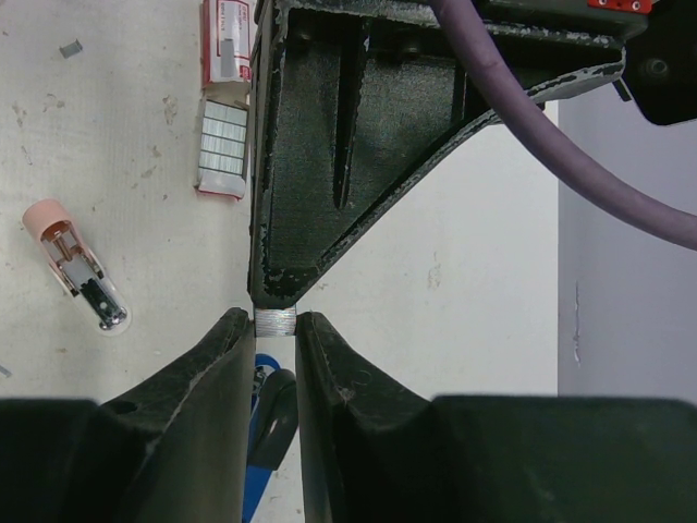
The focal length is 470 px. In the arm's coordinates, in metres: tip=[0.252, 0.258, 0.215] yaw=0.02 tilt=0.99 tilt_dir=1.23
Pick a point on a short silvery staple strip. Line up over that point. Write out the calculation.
Short silvery staple strip: at (274, 320)
Where the gripper would land: (137, 294)
Error right in the picture ≈ -0.005 m (measured in the arm's xy plane; from this camera angle, the point appears right of the landing spot)
Error up in the picture ≈ 0.000 m
Picture right, in the arm's axes = (cos(yaw), sin(yaw)) = (cos(0.02), sin(0.02)) = (1.000, 0.020)
Picture up, in the arm's axes = (-sin(yaw), cos(yaw)) = (-0.020, 1.000)
Move = error right · picture right + error up · picture up = -0.005 · (1.000, 0.020) + 0.000 · (-0.020, 1.000) = (-0.005, 0.000) m
Target = tip + move = (0.252, 0.258) + (-0.005, 0.000) = (0.247, 0.258) m
Distance to move = √((-0.005)² + 0.000²) = 0.005 m
Lined up to begin with (within 0.02 m)? 0.005 < 0.02, so yes
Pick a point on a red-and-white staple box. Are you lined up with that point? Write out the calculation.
Red-and-white staple box: at (225, 43)
Where the gripper would land: (137, 294)
Error right in the picture ≈ 0.057 m
Error up in the picture ≈ 0.184 m
Picture right, in the arm's axes = (cos(yaw), sin(yaw)) = (cos(0.02), sin(0.02)) = (1.000, 0.020)
Picture up, in the arm's axes = (-sin(yaw), cos(yaw)) = (-0.020, 1.000)
Move = error right · picture right + error up · picture up = 0.057 · (1.000, 0.020) + 0.184 · (-0.020, 1.000) = (0.053, 0.185) m
Target = tip + move = (0.252, 0.258) + (0.053, 0.185) = (0.305, 0.443) m
Distance to move = √(0.053² + 0.185²) = 0.192 m
Lined up (within 0.02 m)? 0.192 ≥ 0.02, so no
